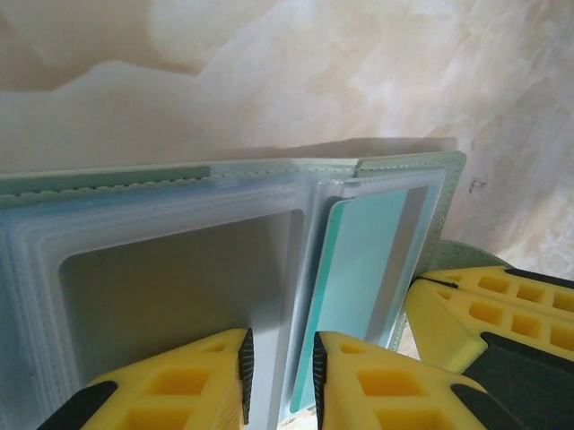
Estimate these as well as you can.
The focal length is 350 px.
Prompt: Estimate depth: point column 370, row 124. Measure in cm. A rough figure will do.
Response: 11cm

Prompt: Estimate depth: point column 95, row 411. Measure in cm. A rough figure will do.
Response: 6cm

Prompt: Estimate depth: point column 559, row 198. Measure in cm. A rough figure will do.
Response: 23cm

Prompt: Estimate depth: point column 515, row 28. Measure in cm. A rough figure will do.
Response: 13cm

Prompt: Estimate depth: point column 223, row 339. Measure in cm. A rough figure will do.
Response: 8cm

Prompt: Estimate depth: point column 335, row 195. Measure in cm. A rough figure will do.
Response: 10cm

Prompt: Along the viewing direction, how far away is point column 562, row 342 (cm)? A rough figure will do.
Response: 11cm

